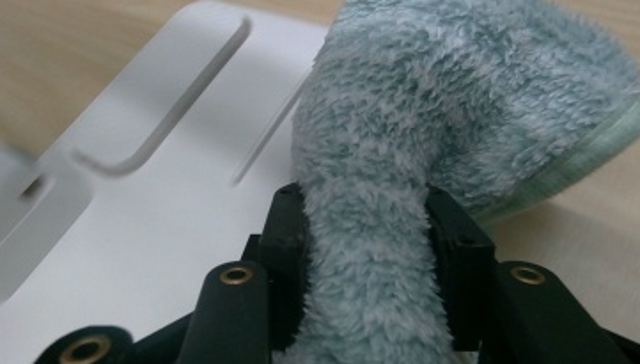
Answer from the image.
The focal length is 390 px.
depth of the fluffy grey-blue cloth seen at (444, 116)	8.9 cm
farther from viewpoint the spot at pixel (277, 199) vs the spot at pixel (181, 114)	the spot at pixel (181, 114)
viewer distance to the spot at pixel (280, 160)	14.1 cm
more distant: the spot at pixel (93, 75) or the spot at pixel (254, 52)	the spot at pixel (93, 75)
